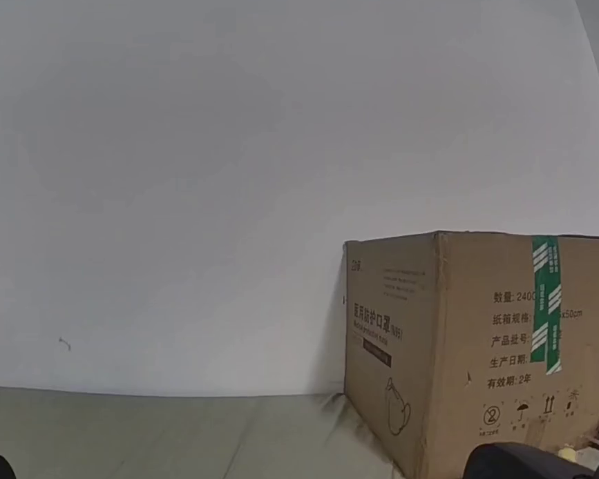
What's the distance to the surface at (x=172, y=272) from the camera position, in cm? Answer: 117.9
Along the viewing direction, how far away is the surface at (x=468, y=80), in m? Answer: 1.413
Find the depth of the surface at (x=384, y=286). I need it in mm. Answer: 930
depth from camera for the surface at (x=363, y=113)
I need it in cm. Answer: 132.0
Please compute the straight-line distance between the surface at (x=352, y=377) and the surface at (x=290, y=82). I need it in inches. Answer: 38.7
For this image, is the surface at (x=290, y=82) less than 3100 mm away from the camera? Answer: yep
